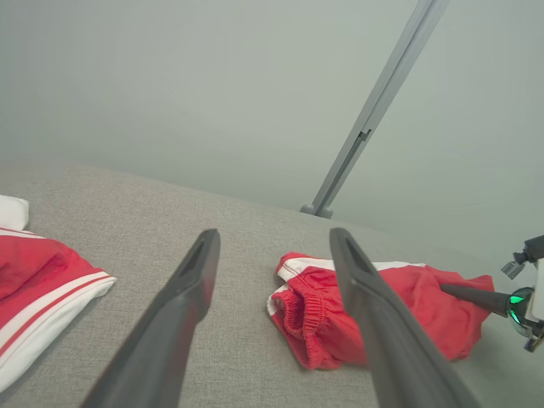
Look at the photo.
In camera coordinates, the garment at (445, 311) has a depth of 33cm.
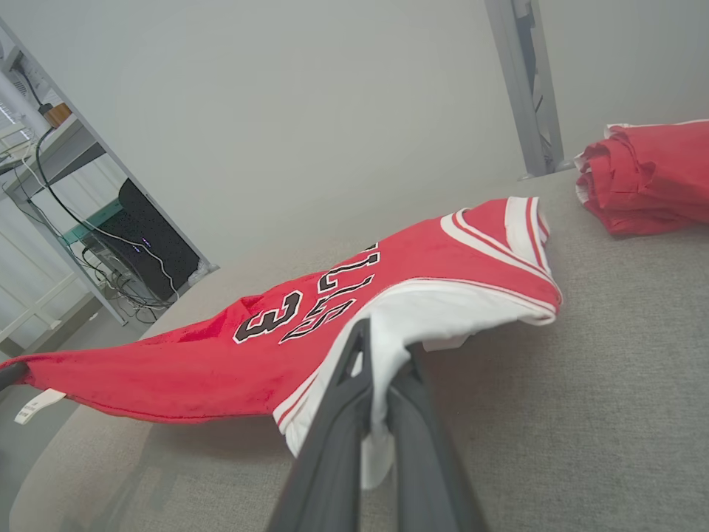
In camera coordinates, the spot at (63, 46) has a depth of 84cm.
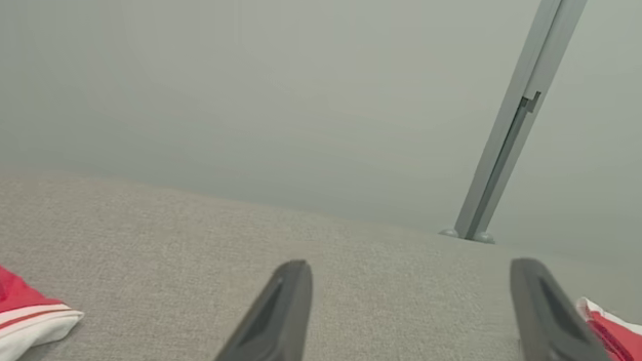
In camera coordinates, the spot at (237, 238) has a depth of 44cm.
